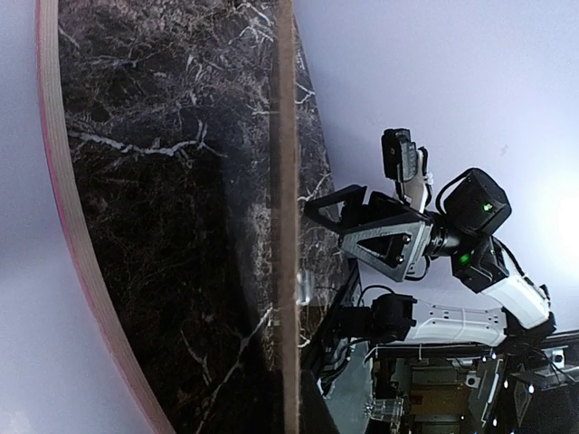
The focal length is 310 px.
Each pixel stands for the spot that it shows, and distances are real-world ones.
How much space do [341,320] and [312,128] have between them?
37.4 centimetres

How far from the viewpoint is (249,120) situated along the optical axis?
0.379 meters

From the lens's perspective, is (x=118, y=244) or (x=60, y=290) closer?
(x=60, y=290)

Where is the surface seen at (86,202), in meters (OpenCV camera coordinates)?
(-0.133, -0.011, 0.182)

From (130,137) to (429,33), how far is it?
25.29 inches

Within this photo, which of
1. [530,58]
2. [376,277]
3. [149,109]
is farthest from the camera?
[376,277]

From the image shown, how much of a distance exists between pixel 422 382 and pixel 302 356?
4487mm

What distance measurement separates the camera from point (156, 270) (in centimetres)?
23.4

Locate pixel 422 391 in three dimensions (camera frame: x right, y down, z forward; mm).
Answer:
(2043, 2516, 3718)

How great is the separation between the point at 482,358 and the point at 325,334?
0.517m

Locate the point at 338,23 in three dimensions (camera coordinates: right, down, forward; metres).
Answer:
(0.132, -0.450, 0.615)

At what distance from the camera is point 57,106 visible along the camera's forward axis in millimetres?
146

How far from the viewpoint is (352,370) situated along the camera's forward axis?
67.1cm

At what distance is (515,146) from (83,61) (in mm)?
745

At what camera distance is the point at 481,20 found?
1.573 ft

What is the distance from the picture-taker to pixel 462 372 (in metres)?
0.746

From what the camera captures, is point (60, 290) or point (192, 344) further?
point (192, 344)

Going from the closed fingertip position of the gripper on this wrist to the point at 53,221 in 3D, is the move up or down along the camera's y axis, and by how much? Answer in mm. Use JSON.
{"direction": "up", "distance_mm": 52}

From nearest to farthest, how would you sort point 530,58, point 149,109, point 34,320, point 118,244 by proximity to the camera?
1. point 34,320
2. point 118,244
3. point 149,109
4. point 530,58

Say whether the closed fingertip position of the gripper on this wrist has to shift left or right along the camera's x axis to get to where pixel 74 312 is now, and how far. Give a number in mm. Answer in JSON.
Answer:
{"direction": "left", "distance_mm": 136}

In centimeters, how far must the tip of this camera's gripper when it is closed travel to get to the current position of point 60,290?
15.6

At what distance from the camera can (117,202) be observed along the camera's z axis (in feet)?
0.676

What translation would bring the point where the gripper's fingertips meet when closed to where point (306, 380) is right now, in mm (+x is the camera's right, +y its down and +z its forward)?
(5, -6, -10)

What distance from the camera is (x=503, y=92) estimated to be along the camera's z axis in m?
0.509

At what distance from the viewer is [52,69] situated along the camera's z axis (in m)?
0.140

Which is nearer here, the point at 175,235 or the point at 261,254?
the point at 175,235

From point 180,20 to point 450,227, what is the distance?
0.385 m
